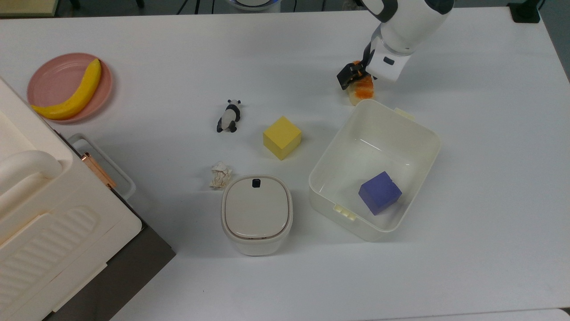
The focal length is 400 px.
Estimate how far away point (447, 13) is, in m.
0.670
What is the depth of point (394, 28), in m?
0.725
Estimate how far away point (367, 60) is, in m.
0.852
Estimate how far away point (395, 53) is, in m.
0.770
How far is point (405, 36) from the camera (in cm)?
71.8
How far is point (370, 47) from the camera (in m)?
0.827
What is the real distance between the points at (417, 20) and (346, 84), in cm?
28.7
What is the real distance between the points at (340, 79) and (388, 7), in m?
0.234
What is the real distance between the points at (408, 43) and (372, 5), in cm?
9.7
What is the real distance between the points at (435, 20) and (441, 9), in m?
0.021
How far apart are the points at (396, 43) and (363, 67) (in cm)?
13.4
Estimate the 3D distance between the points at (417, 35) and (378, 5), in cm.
8.8
